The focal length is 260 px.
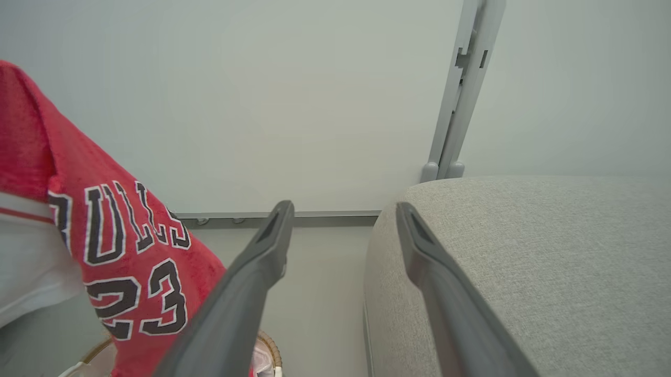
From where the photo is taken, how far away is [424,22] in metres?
0.499

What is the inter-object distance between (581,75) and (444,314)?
776 millimetres

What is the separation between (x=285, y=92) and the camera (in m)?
0.562

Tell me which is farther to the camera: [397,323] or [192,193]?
[192,193]

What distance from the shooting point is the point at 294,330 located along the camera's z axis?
539 millimetres

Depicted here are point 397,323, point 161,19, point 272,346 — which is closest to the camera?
point 397,323

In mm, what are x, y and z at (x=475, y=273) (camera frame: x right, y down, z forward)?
(137, 84, 248)

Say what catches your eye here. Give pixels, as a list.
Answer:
- jersey [131, 246]

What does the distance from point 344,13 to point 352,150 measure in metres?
0.290

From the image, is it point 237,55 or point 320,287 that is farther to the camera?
point 320,287

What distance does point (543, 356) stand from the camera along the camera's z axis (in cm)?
18.1

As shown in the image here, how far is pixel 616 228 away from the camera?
268mm

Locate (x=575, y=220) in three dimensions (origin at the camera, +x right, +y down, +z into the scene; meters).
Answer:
(0.275, 0.037, 0.283)

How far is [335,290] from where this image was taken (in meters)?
0.617

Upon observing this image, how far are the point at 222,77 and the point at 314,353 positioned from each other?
59.6 centimetres

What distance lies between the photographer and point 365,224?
0.810 metres

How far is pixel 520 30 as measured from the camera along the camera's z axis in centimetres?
50.6

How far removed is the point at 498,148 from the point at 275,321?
0.679 meters
